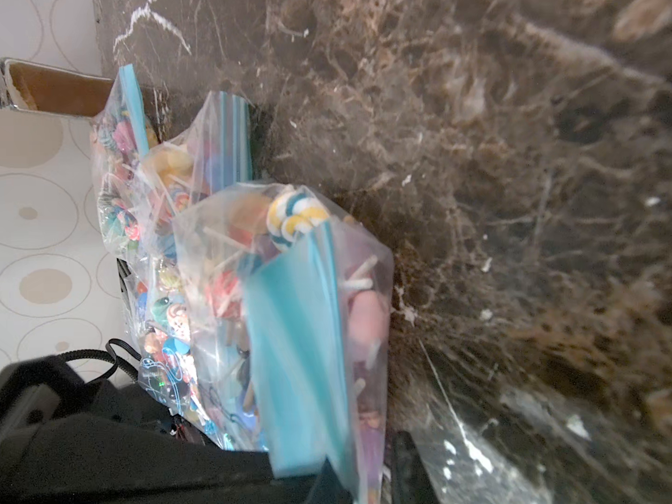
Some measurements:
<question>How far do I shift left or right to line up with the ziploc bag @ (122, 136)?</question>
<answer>Roughly 0.206 metres to the left for the ziploc bag @ (122, 136).</answer>
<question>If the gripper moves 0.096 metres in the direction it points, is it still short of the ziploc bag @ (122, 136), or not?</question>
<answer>yes</answer>
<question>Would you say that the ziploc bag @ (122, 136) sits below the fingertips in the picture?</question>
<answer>No.</answer>
